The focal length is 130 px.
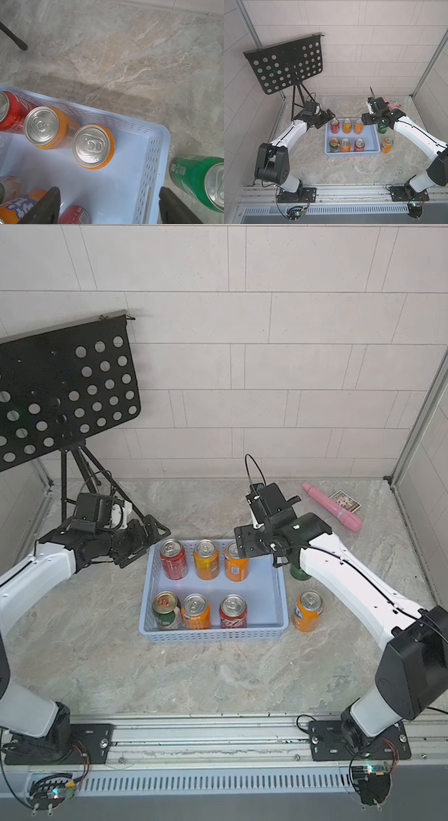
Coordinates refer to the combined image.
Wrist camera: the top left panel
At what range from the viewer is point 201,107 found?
0.984ft

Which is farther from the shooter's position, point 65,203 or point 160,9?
point 160,9

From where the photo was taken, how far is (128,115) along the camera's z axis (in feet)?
1.010

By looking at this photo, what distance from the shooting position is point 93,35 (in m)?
0.368

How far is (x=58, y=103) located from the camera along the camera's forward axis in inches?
9.62

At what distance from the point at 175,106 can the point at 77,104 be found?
216 millimetres

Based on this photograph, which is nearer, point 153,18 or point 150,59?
point 150,59

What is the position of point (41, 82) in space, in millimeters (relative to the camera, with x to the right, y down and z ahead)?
(-186, -72, 347)

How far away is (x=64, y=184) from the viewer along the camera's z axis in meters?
0.279

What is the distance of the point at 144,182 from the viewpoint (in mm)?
247

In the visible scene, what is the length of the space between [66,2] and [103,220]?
53.7cm

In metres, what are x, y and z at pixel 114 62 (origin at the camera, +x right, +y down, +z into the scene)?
(0.006, -0.116, 0.343)

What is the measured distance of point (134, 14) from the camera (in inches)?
14.73

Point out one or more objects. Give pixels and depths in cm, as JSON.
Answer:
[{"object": "plain green can", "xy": [212, 182], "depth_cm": 16.6}, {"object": "shallow light-blue perforated plastic basket", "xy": [157, 133], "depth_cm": 23.3}]

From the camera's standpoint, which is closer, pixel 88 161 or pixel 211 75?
pixel 88 161

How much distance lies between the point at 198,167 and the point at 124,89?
20.7 centimetres

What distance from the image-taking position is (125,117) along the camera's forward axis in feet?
0.734

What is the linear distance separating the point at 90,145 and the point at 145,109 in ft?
0.558
